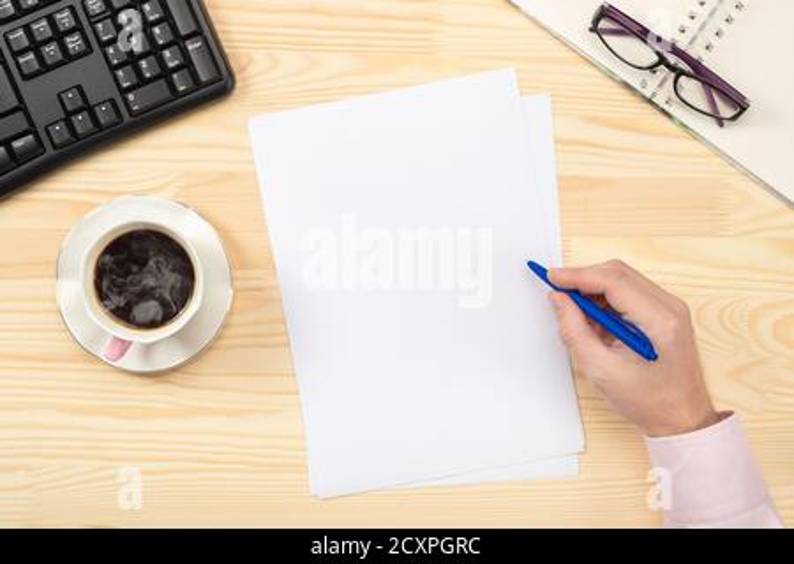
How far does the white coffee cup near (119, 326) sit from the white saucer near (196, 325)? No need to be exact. approx. 6 centimetres
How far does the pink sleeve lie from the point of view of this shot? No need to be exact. approx. 101 centimetres
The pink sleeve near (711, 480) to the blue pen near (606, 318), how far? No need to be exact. approx. 15 centimetres
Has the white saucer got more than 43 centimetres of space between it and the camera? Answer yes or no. yes
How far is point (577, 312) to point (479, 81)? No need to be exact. approx. 20 centimetres
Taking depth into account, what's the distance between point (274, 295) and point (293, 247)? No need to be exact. approx. 4 centimetres
